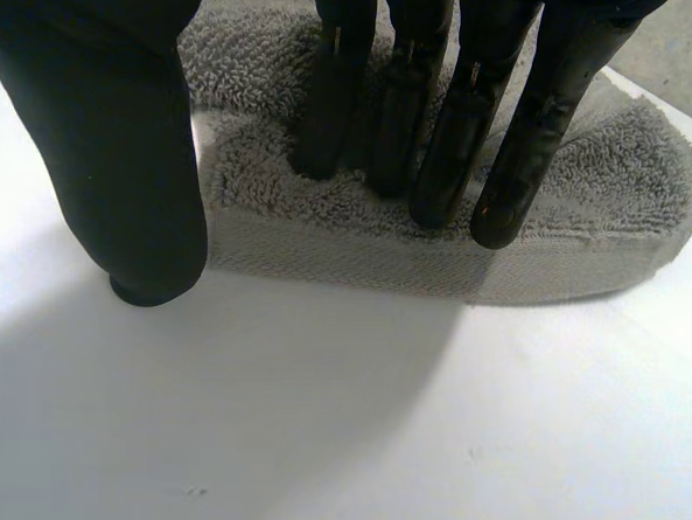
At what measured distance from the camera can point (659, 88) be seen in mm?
572

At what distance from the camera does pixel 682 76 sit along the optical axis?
0.556 m

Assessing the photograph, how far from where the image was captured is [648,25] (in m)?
0.548

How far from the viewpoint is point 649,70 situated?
1.865ft

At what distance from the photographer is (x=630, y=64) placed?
575 mm
